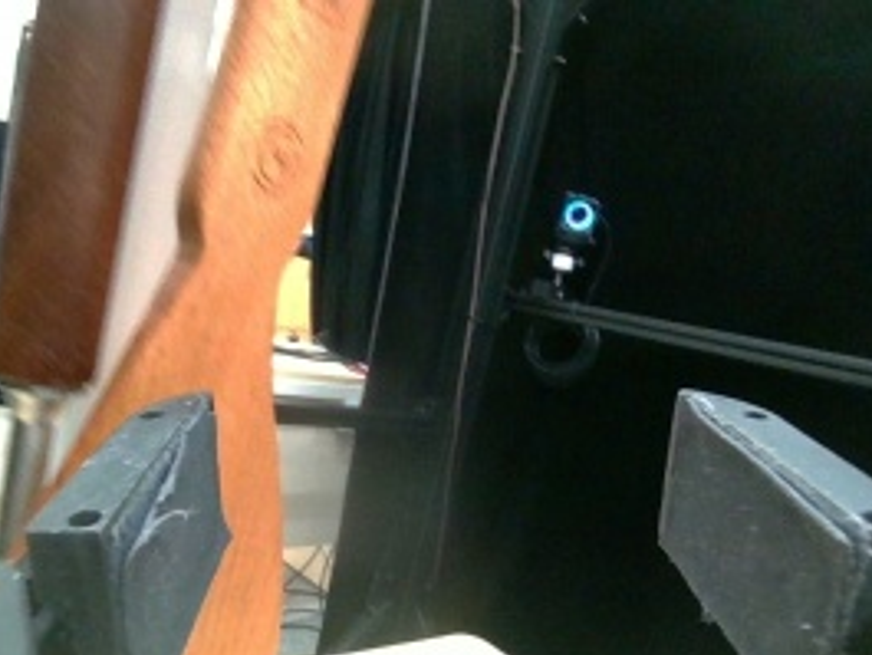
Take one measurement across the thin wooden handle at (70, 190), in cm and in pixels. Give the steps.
True size ≈ 1.5 cm
Opposite edges: (12, 180), (122, 199)
Size in the image = √((122 - 12)² + (199 - 180)²) = 112 px
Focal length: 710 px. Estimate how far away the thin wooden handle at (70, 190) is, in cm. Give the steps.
Depth = focal length · true size / size in the image = 710 · 1.5 / 112 = 9.5 cm
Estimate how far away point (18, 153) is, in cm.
10.0
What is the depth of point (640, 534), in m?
1.305
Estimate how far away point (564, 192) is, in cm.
142.2
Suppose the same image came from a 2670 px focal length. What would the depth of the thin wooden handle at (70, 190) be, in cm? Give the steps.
Depth = focal length · true size / size in the image = 2670 · 1.5 / 112 = 35.8 cm
